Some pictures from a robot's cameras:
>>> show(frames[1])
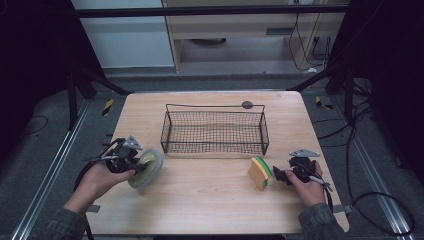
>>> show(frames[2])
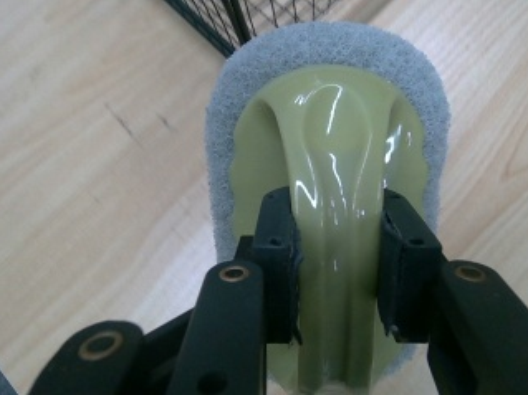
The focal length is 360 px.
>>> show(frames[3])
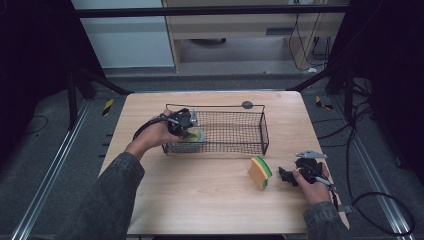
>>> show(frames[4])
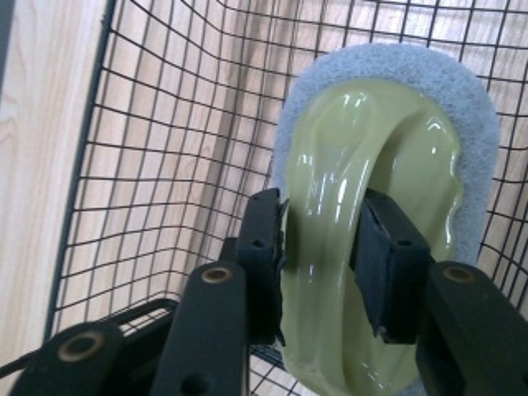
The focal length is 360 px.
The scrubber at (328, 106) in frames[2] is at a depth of 3 inches.
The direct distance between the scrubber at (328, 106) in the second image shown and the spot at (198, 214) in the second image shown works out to 6 inches.
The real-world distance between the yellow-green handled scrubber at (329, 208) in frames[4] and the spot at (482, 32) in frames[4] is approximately 4 inches.
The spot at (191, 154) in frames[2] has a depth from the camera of 9 inches.
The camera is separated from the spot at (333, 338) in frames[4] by 4 inches.
